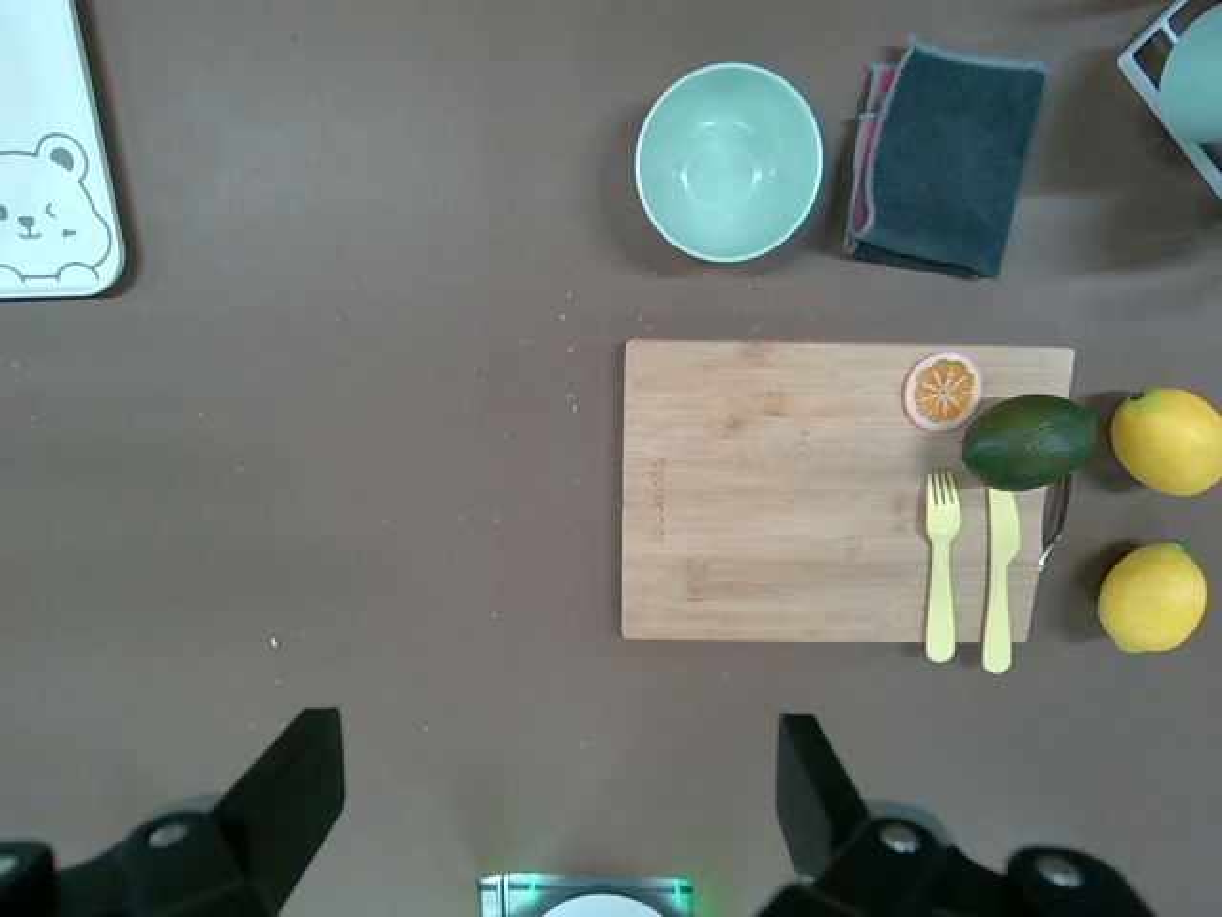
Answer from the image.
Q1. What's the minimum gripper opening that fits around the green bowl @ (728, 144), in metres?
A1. Approx. 0.119 m

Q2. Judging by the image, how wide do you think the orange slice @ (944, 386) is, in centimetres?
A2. Approx. 5.7 cm

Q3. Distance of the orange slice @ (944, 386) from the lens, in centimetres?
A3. Approx. 53.6 cm

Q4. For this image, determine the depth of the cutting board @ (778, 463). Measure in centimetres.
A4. Approx. 55.6 cm

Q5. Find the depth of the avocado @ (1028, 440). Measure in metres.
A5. Approx. 0.493 m

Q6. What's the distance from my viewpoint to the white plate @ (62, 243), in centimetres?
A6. Approx. 53.5 cm

